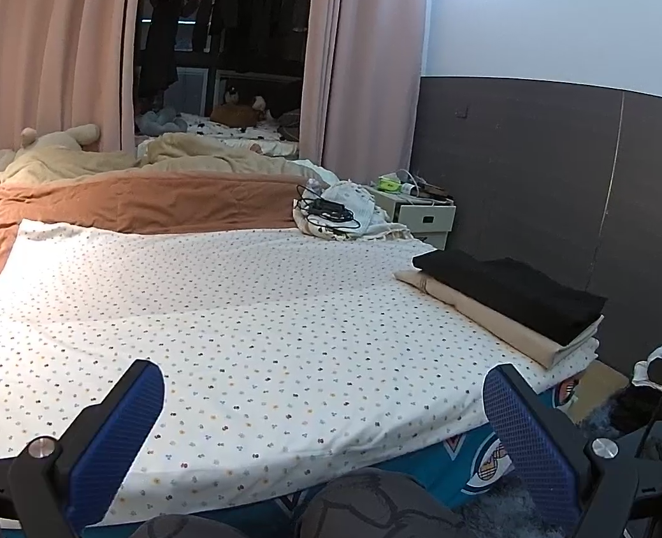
> So how far away from us is the folded black garment in this picture, in cm? Answer in JSON.
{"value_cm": 66.6}
> is there a dotted white sheet here
Answer in JSON.
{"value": true}
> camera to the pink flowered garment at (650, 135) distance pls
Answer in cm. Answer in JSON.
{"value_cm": null}
> how far apart pixel (104, 78) and pixel (195, 159)
Answer in cm. Answer in JSON.
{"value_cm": 76.1}
> Is there an orange-brown blanket in view? Answer in JSON.
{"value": true}
> Quick one: depth of the white cloth at (333, 211), in cm? Answer in JSON.
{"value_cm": 120.0}
